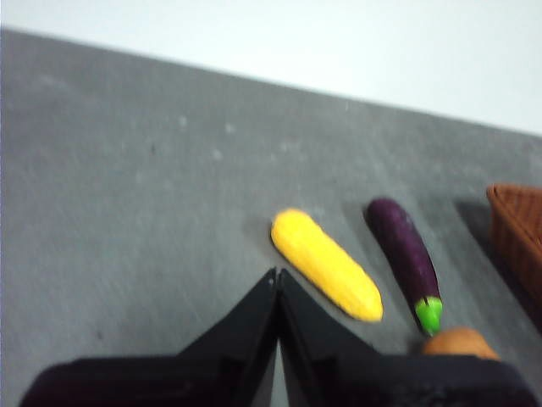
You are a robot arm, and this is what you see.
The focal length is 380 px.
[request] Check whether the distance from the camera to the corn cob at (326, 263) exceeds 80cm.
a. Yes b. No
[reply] b
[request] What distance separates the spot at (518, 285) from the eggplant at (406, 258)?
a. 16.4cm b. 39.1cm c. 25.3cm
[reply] a
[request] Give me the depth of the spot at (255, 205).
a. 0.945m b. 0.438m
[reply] b
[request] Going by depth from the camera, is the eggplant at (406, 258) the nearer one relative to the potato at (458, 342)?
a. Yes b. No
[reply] b
